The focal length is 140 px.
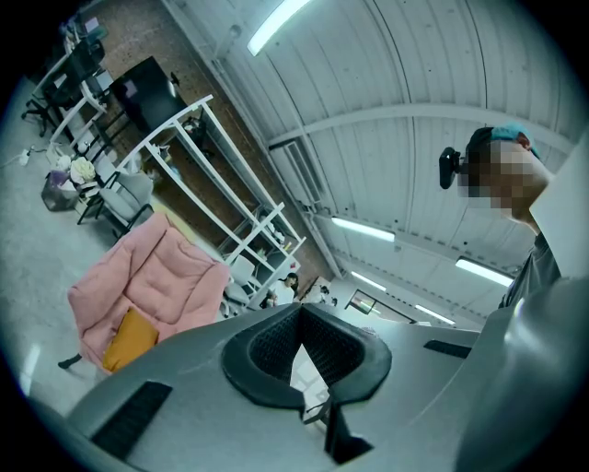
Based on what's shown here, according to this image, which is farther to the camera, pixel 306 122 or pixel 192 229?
pixel 192 229

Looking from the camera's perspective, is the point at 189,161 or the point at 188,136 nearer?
the point at 188,136

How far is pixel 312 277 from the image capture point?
196.51 inches

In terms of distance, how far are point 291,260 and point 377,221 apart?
201.6 cm

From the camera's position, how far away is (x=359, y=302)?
5.158 metres

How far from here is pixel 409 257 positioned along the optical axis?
2515 millimetres

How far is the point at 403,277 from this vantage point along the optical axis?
3.158 meters

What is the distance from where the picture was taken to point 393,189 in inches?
69.18

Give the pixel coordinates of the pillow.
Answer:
(128, 339)

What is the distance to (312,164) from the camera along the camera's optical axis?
2.474 m

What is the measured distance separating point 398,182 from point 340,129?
3.564 feet

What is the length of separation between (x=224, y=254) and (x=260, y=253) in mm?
714

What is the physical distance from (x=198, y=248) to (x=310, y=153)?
2270 mm

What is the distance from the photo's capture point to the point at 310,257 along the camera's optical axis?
459.5 centimetres

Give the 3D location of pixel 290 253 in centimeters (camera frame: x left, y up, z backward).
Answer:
(18.9, -39.8, -302.6)

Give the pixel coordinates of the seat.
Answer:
[152,276]

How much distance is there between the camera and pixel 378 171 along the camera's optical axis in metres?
1.723

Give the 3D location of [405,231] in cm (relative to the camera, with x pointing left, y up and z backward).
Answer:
(-188.9, 5.6, -211.1)

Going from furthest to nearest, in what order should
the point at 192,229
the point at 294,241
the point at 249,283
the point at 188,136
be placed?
the point at 294,241
the point at 249,283
the point at 192,229
the point at 188,136
